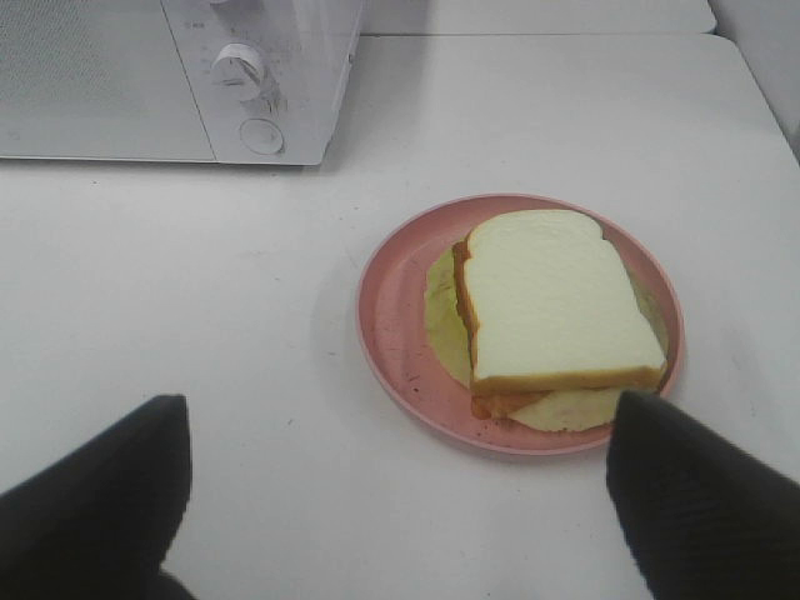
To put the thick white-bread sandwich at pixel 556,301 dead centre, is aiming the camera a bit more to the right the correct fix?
yes
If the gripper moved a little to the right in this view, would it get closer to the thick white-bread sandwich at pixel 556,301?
yes
